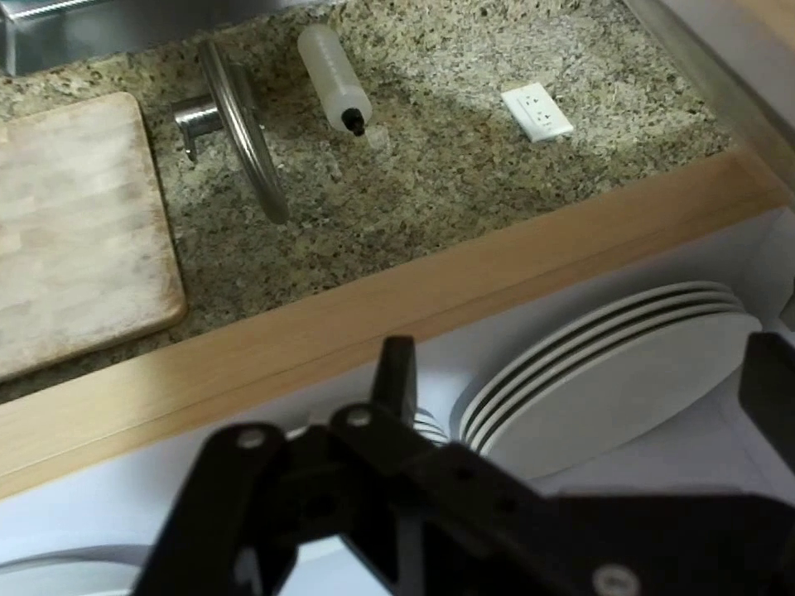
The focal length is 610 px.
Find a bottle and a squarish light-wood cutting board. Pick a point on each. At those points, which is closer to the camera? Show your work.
Bottle: pixel (343, 96), depth ≈ 80.4 cm
Squarish light-wood cutting board: pixel (59, 284), depth ≈ 69.5 cm
Comparison: 69.5 < 80.4
Answer: squarish light-wood cutting board
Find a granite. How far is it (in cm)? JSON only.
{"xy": [402, 191], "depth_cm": 82.4}
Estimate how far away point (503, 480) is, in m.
0.090
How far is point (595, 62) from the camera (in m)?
0.974
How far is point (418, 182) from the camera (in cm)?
83.4
